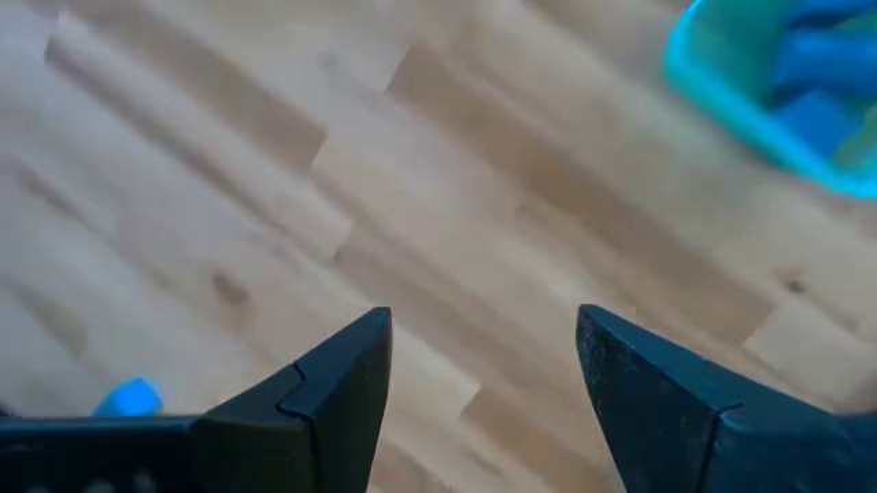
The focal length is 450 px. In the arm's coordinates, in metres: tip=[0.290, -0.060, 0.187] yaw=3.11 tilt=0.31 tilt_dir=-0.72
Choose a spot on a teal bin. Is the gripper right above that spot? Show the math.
Teal bin: pixel (729, 32)
Spot straight below the gripper: (532, 229)
Gap right in the picture ≈ 0.109 m
Gap up in the picture ≈ 0.120 m
Picture right, in the arm's axes = (cos(yaw), sin(yaw)) = (cos(3.11), sin(3.11)) = (-1.000, 0.032)
Picture up, in the arm's axes = (-sin(yaw), cos(yaw)) = (-0.032, -1.000)
Move = gap right * picture right + gap up * picture up = 0.109 * (-1.000, 0.032) + 0.120 * (-0.032, -1.000) = (-0.113, -0.117) m
Goal = tip + move = (0.290, -0.060) + (-0.113, -0.117) = (0.177, -0.177) m
Length of the move = sqrt((-0.113)^2 + (-0.117)^2) = 0.163 m
Lined up (within 0.02 m)? 0.163 >= 0.02, so no
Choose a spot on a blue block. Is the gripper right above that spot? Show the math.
Blue block: pixel (814, 117)
Spot straight below the gripper: (532, 229)
Gap right in the picture ≈ 0.145 m
Gap up in the picture ≈ 0.068 m
Picture right, in the arm's axes = (cos(yaw), sin(yaw)) = (cos(3.11), sin(3.11)) = (-1.000, 0.032)
Picture up, in the arm's axes = (-sin(yaw), cos(yaw)) = (-0.032, -1.000)
Move = gap right * picture right + gap up * picture up = 0.145 * (-1.000, 0.032) + 0.068 * (-0.032, -1.000) = (-0.147, -0.063) m
Goal = tip + move = (0.290, -0.060) + (-0.147, -0.063) = (0.143, -0.123) m
Length of the move = sqrt((-0.147)^2 + (-0.063)^2) = 0.160 m
Lined up (within 0.02 m)? 0.160 >= 0.02, so no
